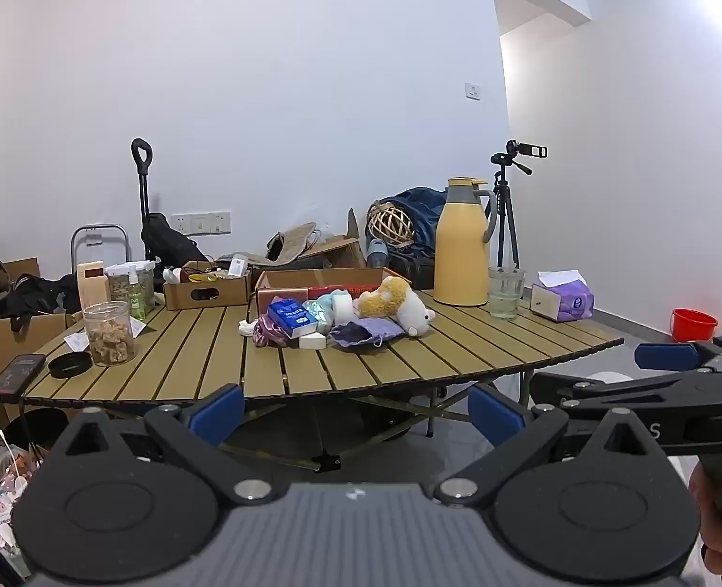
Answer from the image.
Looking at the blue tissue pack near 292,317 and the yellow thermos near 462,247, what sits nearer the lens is the blue tissue pack.
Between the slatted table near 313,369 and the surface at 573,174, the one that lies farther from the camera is the surface at 573,174.
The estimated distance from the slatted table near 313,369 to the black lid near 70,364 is 41.4 cm.
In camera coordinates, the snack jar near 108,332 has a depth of 45.9 cm.
